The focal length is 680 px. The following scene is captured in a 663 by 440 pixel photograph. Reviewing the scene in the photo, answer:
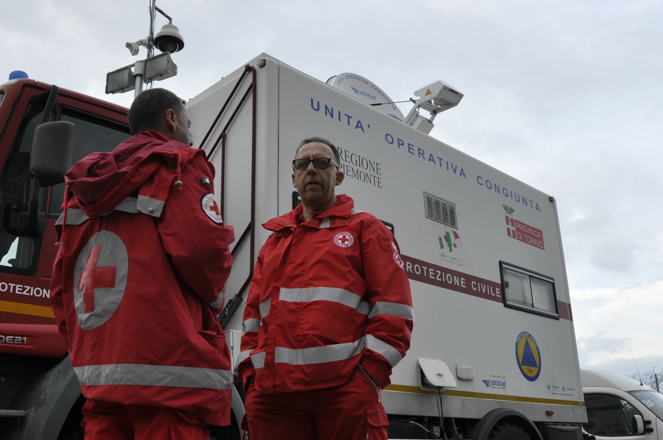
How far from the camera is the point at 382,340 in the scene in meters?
2.83

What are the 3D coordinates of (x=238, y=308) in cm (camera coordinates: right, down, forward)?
(-54, 51, 401)

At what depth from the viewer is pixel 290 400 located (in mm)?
2834

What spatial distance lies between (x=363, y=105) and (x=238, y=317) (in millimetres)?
1931

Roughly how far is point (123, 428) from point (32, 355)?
147 cm

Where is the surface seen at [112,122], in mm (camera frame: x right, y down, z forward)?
(-1401, -629, 4345)

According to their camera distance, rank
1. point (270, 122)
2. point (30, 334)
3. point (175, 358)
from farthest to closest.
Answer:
point (270, 122), point (30, 334), point (175, 358)

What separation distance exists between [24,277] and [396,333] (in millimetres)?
2056

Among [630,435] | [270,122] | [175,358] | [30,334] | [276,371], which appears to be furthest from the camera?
[630,435]

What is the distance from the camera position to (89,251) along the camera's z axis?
2.42 m

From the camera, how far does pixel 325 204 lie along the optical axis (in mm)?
3219

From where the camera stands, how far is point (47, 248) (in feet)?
12.3

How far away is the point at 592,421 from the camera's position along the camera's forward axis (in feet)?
34.8

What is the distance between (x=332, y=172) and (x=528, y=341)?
11.9 ft

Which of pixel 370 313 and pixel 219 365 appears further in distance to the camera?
pixel 370 313

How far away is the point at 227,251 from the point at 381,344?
2.62 feet

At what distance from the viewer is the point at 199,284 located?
2.33 metres

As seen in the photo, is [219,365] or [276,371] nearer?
[219,365]

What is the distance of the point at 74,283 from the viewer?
8.12ft

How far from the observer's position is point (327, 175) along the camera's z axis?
3.19 meters

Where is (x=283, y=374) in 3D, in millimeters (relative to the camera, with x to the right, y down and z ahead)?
(-197, 628, 2810)

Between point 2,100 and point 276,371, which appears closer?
point 276,371

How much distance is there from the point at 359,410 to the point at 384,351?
0.83 feet
